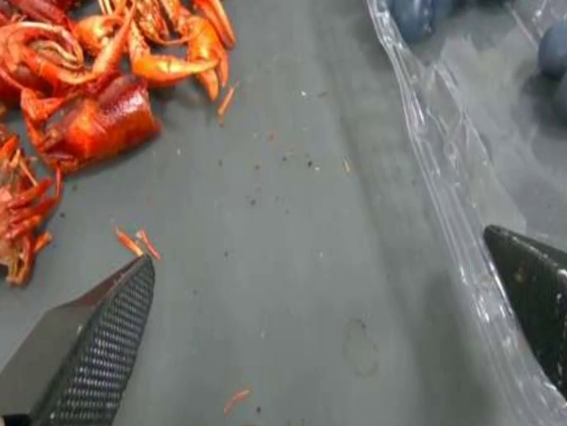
| viewer distance to pixel (138, 9) | 21 cm |
| pixel (139, 267)-pixel (25, 248) closer to camera | pixel (139, 267) |
| pixel (539, 287) depth estimate | 9 cm |
| pixel (384, 342) distance to camera | 13 cm |
